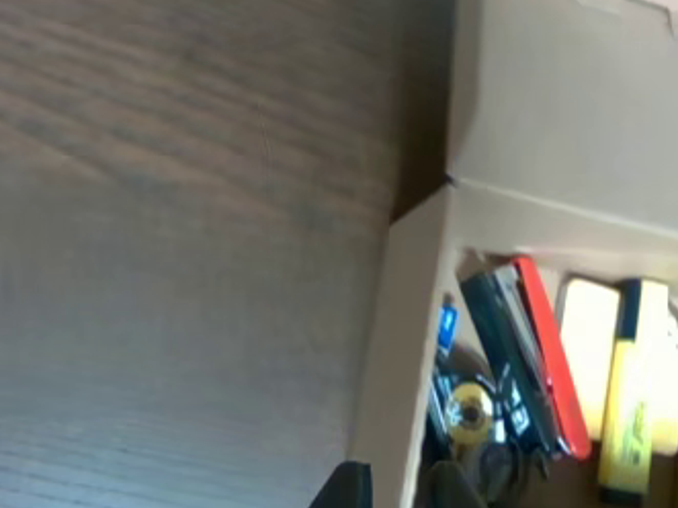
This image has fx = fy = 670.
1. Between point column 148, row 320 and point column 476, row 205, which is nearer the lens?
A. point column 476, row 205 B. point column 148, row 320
A
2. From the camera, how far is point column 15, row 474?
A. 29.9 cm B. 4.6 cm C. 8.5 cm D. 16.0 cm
A
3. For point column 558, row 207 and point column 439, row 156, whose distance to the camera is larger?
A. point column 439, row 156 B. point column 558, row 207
A
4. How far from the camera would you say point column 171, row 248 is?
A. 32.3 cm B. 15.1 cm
A
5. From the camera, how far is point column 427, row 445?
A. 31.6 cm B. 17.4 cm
A
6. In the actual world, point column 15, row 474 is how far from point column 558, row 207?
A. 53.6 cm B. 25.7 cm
B
